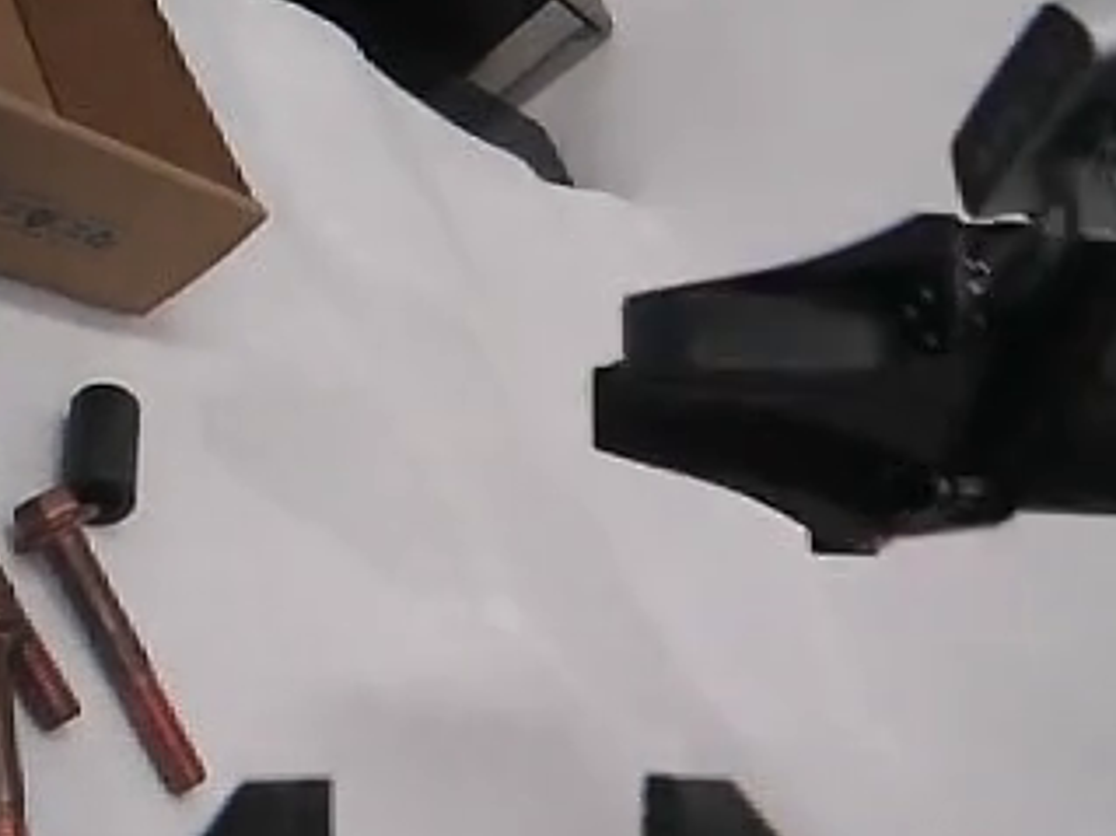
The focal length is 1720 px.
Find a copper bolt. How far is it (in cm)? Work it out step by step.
Position in the image: (54, 522)
Edges: (37, 498), (184, 792)
Span in the image = √((184 - 37)² + (792 - 498)²) = 329 px
Real span ≈ 7.3 cm
Depth = focal length × real span / span in the image = 1720 × 7.3 / 329 = 38.2 cm
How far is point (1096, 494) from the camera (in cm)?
33.8
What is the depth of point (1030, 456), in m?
0.334
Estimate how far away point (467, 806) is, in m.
0.486
